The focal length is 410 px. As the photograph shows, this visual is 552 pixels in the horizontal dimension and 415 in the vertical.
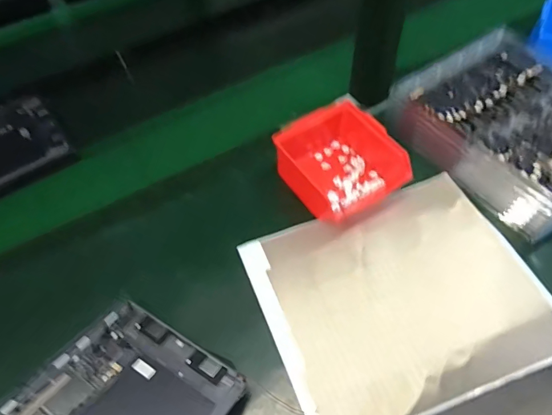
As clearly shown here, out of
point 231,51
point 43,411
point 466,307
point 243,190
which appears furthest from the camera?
point 231,51

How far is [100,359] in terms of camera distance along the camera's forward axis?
1.240 ft

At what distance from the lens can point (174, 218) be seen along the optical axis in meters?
0.548

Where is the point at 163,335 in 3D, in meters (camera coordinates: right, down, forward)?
(-0.118, 0.134, 0.408)

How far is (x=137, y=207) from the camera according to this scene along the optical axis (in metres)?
0.528

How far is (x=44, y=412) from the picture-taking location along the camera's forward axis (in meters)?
0.332

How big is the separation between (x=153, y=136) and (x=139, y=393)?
416mm

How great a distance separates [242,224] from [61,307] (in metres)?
0.256

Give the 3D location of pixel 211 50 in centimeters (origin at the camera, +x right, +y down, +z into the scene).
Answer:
(-16.8, -39.7, 106.3)

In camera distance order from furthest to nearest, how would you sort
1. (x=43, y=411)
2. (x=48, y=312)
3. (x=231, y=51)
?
1. (x=231, y=51)
2. (x=48, y=312)
3. (x=43, y=411)

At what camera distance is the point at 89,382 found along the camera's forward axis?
359 millimetres

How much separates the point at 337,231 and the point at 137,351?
0.947 ft

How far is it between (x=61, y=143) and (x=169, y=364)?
386 mm

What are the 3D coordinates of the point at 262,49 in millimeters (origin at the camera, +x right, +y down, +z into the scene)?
(-41, -421, 1136)

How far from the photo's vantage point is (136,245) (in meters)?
0.517

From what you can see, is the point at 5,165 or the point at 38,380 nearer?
the point at 38,380

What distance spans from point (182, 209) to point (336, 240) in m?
0.212

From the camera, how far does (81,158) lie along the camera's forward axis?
0.599 m

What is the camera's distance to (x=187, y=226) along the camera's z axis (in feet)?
1.820

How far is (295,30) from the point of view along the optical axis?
1.138 metres

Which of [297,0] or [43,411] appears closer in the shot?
[43,411]

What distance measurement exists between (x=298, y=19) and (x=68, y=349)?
3.334 ft

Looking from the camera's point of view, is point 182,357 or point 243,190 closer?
point 182,357
